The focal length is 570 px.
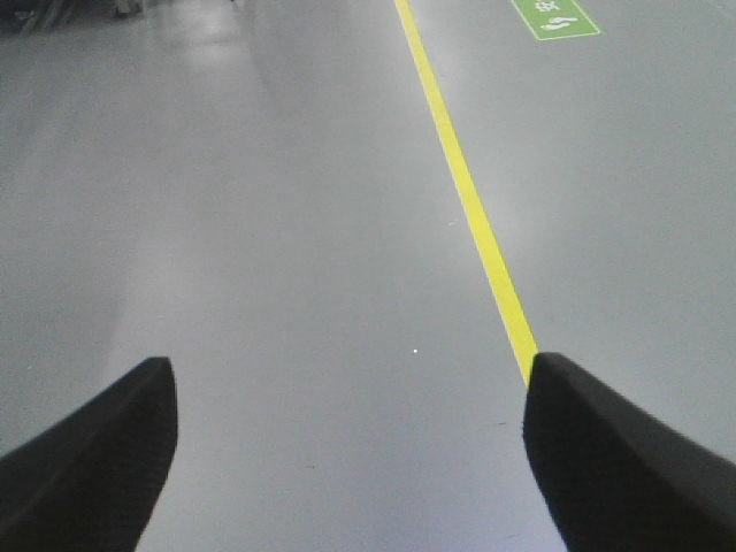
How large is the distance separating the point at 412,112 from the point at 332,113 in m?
0.283

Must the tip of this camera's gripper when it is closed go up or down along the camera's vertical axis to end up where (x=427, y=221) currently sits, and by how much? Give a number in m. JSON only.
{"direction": "up", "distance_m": 0.111}

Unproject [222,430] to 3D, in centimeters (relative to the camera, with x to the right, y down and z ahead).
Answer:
(-27.3, 37.6, 118.5)

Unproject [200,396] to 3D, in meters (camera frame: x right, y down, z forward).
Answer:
(-0.335, 0.320, 1.246)

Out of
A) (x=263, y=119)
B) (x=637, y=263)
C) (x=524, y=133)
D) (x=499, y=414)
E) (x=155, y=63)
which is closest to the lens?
(x=499, y=414)

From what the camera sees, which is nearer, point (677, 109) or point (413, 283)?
point (413, 283)

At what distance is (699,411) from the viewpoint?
45.29 inches

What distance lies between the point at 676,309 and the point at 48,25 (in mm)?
2909

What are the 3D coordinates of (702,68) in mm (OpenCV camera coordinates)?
(1261, -659, 2071)

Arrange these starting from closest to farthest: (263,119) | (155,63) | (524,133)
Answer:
(524,133), (263,119), (155,63)

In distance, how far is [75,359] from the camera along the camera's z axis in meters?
1.343

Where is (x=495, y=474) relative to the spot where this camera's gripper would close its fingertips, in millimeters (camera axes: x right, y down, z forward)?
(268, 398, 967)

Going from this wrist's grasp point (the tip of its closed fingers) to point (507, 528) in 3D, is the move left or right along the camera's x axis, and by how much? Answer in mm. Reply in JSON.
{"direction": "right", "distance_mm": 274}

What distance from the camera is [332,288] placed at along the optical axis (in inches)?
56.99

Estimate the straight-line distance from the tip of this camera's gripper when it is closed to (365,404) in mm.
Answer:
1128

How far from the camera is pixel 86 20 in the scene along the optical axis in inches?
109.63

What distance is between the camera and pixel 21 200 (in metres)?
1.793

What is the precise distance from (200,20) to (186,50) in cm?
30.1

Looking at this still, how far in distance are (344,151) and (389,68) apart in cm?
56.0

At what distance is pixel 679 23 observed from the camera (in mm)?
2325

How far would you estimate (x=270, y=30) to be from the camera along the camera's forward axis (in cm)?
256.1

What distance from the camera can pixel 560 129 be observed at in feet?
6.136

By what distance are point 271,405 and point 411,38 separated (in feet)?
5.753

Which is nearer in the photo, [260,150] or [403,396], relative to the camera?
[403,396]

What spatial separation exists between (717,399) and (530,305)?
1.355 feet

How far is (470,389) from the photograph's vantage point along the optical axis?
1217mm

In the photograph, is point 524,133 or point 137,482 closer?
point 137,482
